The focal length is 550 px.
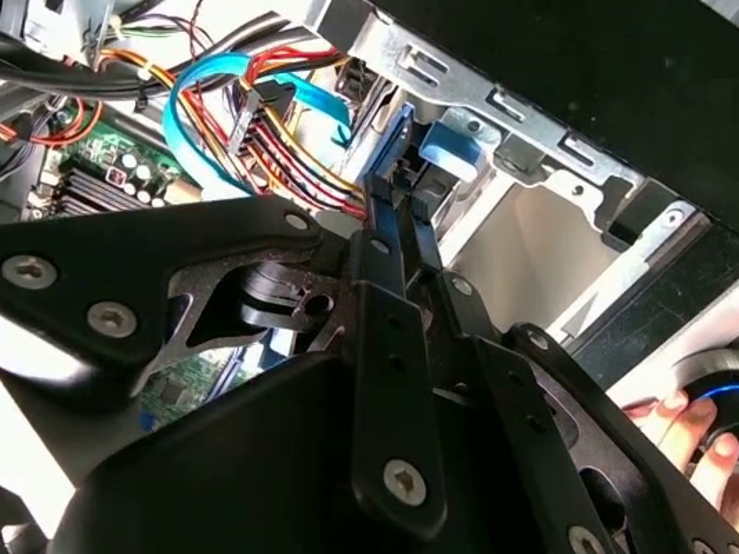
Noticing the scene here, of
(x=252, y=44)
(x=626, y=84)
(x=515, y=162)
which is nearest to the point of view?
(x=626, y=84)

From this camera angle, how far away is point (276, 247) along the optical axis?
0.101 meters

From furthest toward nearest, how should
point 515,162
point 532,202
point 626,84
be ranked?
point 532,202, point 515,162, point 626,84

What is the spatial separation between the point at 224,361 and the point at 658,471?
13.75 inches

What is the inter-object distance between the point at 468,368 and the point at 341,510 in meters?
0.042

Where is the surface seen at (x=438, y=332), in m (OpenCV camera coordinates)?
(0.014, 0.011, 0.112)

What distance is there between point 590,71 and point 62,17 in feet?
0.746

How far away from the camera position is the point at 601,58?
12.2cm

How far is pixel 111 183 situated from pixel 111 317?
0.929 feet

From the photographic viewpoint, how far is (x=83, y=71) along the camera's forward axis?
23.6cm

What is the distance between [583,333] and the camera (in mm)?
171

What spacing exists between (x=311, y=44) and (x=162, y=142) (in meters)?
0.140

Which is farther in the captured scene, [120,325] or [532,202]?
[532,202]

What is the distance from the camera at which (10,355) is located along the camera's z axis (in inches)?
2.57

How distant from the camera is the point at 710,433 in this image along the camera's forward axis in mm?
365

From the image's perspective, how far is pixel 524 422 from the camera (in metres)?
0.085

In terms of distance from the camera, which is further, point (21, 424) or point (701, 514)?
point (701, 514)

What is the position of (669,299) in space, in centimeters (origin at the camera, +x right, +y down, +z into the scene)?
(8.5, 0.6, 15.7)

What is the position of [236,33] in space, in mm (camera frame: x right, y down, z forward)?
(-57, -105, 229)

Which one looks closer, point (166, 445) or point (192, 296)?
point (166, 445)

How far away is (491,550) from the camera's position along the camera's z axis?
2.77 inches

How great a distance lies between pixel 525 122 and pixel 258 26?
0.457 feet

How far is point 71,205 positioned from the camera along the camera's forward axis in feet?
1.082
